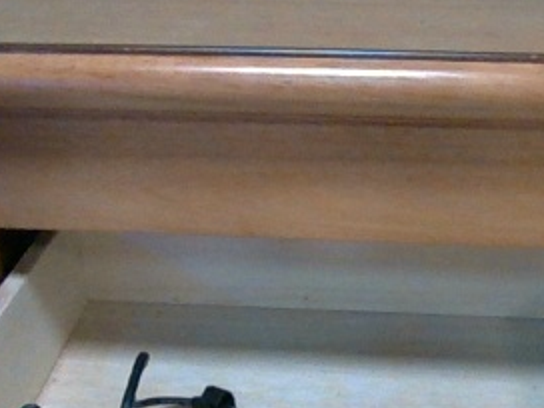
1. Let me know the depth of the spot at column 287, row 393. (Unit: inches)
Looks like 17.3 inches.
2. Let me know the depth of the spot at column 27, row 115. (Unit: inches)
Looks like 14.0 inches.
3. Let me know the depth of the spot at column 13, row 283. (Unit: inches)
Looks like 16.2 inches.
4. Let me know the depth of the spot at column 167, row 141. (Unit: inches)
Looks like 13.9 inches.
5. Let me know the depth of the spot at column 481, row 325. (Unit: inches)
Looks like 19.2 inches.
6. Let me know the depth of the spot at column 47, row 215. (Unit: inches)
Looks like 15.1 inches.
